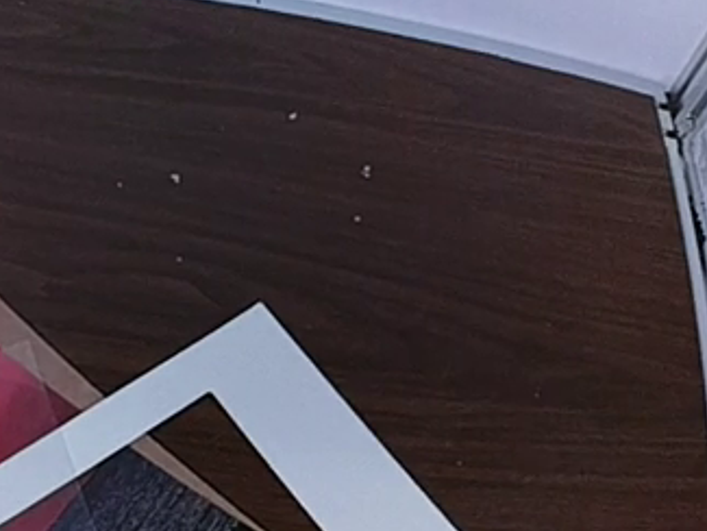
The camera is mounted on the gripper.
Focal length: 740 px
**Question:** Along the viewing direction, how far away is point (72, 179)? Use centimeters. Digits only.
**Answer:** 39.8

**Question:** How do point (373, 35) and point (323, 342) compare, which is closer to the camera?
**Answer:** point (323, 342)

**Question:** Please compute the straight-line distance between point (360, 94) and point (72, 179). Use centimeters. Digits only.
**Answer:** 19.1

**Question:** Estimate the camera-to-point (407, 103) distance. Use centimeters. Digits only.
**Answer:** 47.5

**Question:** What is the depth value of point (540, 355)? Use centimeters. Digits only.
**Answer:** 39.6

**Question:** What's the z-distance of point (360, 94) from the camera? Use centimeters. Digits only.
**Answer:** 47.2

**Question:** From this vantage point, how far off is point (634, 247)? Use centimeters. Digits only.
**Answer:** 44.9

